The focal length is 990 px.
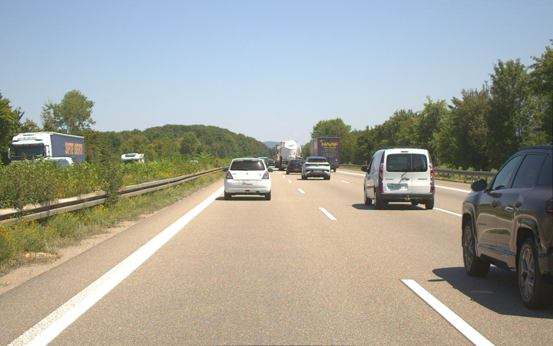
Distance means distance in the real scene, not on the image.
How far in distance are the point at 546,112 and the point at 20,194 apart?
1985 inches

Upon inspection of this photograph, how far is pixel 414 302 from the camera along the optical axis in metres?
10.4

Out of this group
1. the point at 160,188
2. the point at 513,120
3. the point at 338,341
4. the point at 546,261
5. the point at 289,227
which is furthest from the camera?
the point at 513,120

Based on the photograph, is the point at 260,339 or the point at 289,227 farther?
the point at 289,227

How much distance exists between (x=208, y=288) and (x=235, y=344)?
352 cm

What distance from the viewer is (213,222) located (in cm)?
2313

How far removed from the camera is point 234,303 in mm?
10344

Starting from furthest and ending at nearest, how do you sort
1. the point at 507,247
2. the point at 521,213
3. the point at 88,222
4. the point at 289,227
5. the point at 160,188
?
1. the point at 160,188
2. the point at 289,227
3. the point at 88,222
4. the point at 507,247
5. the point at 521,213

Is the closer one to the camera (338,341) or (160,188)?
(338,341)

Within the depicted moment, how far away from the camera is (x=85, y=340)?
27.3ft

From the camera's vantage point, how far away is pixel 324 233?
19.7 m

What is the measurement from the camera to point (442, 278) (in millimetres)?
12586

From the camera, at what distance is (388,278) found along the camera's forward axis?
41.8ft

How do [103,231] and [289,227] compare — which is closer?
[103,231]

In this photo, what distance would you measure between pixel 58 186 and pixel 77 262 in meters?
3.60

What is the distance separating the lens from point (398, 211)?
2811 cm

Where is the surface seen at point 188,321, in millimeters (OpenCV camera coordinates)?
(-798, 1403, 9176)

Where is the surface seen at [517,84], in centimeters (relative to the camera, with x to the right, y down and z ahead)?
(1668, -581, 6778)

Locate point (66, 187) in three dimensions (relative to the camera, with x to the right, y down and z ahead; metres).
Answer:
(-3.77, 0.32, 17.91)

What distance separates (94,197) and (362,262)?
831 cm

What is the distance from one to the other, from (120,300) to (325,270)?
3.70 metres

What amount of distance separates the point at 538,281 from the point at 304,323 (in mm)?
3360

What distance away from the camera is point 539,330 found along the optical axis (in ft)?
29.1
